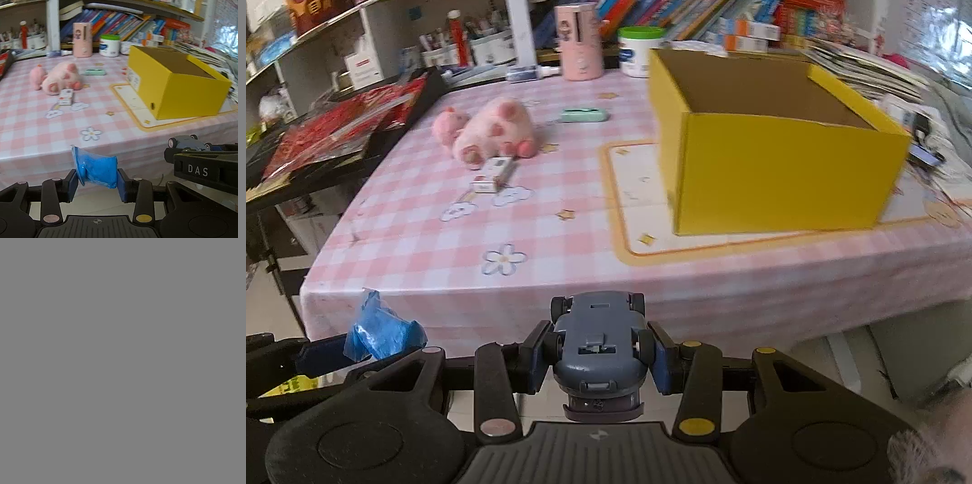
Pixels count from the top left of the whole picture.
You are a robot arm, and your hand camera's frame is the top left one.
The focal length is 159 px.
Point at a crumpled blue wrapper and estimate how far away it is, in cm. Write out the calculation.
Location: (97, 169)
Edge pixels: (74, 165), (117, 170)
Span in pixels = √((117 − 74)² + (170 − 165)²) = 43 px
Actual span ≈ 3.9 cm
Distance = focal length × actual span / span in pixels = 159 × 3.9 / 43 = 14.4 cm
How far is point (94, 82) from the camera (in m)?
0.472
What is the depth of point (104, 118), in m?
0.344
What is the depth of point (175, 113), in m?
0.346
